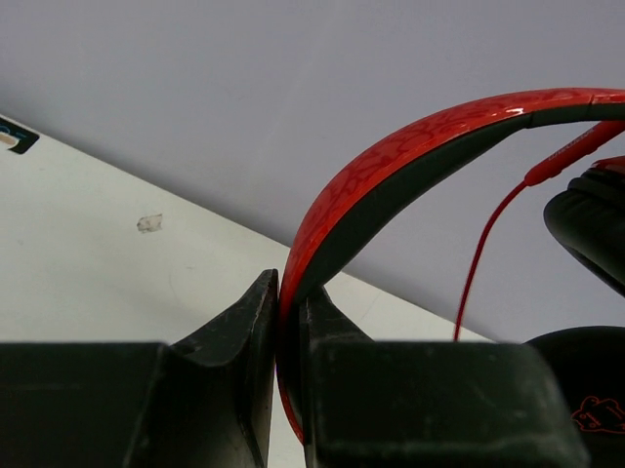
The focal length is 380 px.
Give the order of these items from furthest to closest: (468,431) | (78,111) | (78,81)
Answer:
(78,111) → (78,81) → (468,431)

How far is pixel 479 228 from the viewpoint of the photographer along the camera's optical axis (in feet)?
1.34

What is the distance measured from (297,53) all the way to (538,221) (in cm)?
28.3

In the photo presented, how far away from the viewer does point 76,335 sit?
1.169 ft

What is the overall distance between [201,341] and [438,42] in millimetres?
277

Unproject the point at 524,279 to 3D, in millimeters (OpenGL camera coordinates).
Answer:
(263, -50, -455)

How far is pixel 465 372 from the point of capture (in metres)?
0.03

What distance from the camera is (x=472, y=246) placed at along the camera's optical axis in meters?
0.43

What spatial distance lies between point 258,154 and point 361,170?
31.0cm

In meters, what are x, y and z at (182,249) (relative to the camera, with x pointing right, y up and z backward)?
(-0.142, -0.013, -0.442)

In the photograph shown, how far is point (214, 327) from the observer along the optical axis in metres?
0.09

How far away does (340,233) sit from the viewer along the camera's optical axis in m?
0.11

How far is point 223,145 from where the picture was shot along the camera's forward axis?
404 millimetres

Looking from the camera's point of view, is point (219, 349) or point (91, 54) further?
point (91, 54)

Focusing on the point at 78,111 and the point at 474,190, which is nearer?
the point at 474,190

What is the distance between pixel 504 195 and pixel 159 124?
353 millimetres

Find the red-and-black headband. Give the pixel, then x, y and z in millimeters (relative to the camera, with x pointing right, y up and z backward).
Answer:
[391,161], at (22, 20, -100)

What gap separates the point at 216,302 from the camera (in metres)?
0.43
